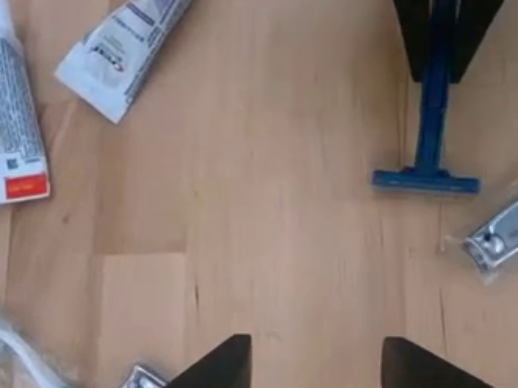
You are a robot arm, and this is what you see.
What's the vertical misalignment between the gripper heading and the white tube at pixel (10, 155), seen in the wrist cam? (in cm) Format: JSON Positive means up. -> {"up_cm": 2.2}
Compute the distance along the gripper's forward axis from the finger tips to the white tube at pixel (10, 155). (in cm) Format: JSON -> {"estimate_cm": 14.7}
How far left or right of the fingertips is the white tube at pixel (10, 155)? (in cm) Format: JSON Positive means left. -> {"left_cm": 13.9}
